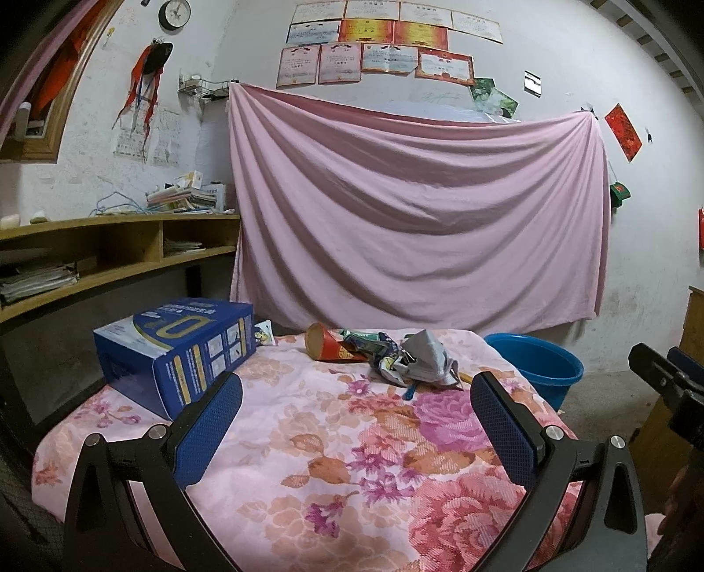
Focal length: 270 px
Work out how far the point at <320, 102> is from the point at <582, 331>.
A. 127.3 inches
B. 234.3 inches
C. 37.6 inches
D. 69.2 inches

D. 69.2 inches

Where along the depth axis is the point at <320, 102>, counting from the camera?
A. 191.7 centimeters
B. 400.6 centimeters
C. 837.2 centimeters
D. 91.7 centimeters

D. 91.7 centimeters

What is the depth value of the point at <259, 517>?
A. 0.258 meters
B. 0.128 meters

B. 0.128 meters

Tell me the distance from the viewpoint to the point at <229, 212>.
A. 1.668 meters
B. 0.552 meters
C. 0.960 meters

C. 0.960 meters

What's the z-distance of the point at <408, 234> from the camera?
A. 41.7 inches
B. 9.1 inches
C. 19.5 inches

A. 41.7 inches

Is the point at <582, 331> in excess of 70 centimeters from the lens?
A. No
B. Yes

B. Yes

